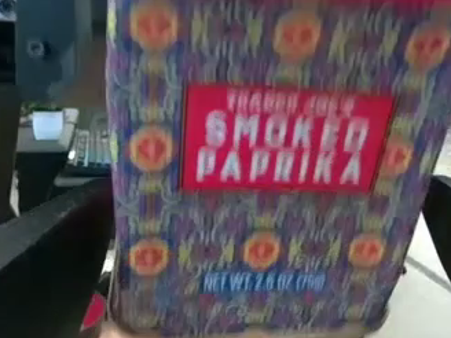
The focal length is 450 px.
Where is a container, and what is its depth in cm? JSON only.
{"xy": [289, 41], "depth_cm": 7.1}
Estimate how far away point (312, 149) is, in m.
0.080
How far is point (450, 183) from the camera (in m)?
0.100
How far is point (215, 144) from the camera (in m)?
0.077
